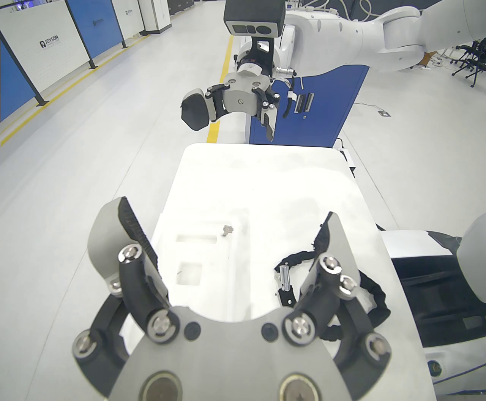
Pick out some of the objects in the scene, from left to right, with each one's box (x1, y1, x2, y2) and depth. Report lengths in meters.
1. blue partition panel: [68, 0, 122, 57], 3.052 m
2. white partition panel: [112, 0, 144, 39], 3.757 m
3. blue metal cabinet: [249, 65, 368, 147], 1.026 m

